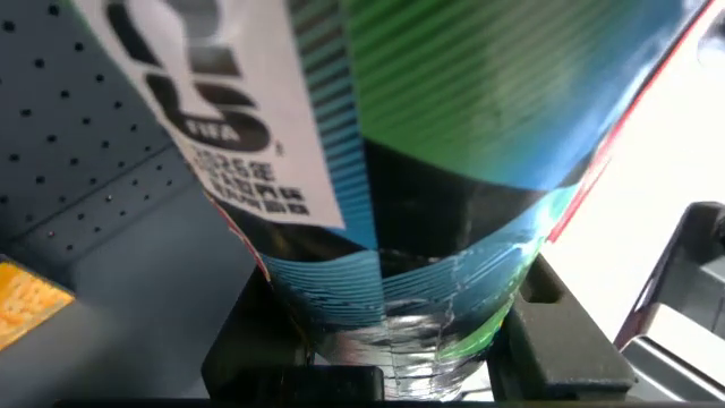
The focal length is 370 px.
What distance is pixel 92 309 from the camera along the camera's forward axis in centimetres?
30.8

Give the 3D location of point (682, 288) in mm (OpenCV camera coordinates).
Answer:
(443, 111, 513)

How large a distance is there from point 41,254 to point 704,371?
71.5 cm

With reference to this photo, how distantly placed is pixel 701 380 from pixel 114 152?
0.680 meters

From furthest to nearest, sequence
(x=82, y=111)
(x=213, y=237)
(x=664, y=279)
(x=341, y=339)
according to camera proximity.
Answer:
(x=664, y=279), (x=213, y=237), (x=82, y=111), (x=341, y=339)

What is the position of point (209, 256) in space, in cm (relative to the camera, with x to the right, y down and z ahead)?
(-14.0, 4.4, 34.1)

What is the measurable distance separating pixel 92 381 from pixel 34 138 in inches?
7.11

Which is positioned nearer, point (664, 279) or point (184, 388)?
point (184, 388)

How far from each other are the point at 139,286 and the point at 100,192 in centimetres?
8.6

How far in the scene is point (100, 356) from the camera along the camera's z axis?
0.289 m

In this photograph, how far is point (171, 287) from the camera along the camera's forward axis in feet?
1.059

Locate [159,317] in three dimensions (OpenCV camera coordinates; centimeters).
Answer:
(-16.8, 9.1, 30.9)

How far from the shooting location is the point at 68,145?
0.878ft

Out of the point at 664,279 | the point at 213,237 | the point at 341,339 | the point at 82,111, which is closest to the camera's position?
the point at 341,339

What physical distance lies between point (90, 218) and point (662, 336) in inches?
25.94

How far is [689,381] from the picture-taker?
458mm

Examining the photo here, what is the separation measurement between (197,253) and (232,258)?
3.3 centimetres

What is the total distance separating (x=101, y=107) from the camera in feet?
0.881

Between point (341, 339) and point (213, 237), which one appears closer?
point (341, 339)

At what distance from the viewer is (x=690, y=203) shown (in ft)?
2.012

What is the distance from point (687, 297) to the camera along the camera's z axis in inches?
19.87

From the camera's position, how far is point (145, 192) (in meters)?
0.344
